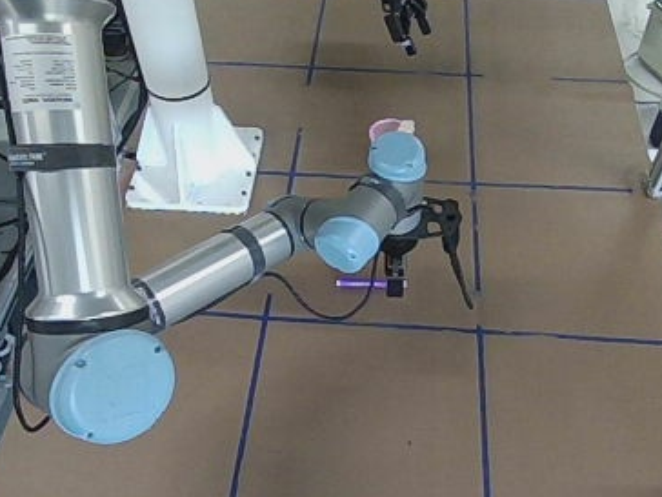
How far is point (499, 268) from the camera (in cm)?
132.4
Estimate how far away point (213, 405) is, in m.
1.150
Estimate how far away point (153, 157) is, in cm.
146.1
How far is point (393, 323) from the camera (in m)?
1.250
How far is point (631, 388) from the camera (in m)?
1.167
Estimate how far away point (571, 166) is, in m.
1.501
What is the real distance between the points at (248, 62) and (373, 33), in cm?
34.8
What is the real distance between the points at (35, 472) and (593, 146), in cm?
132.9
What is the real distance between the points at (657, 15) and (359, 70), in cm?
81.8
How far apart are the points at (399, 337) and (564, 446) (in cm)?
34.3
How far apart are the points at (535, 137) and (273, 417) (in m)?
0.928
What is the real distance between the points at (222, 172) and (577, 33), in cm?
105.6
